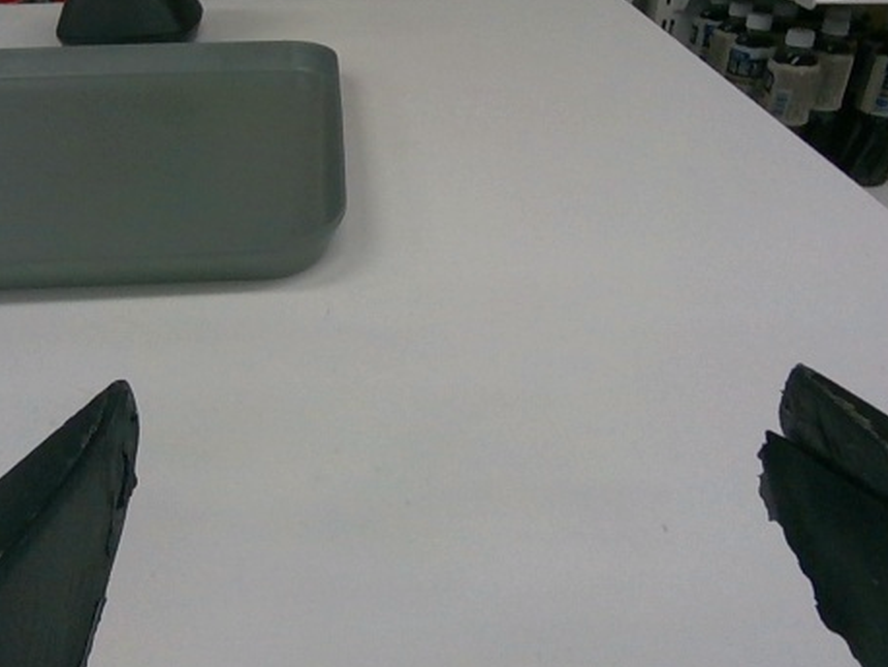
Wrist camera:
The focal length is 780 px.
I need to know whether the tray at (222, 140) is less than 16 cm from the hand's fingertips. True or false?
False.

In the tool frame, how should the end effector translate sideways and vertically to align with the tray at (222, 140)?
10.0 cm to the left, 10.5 cm down.

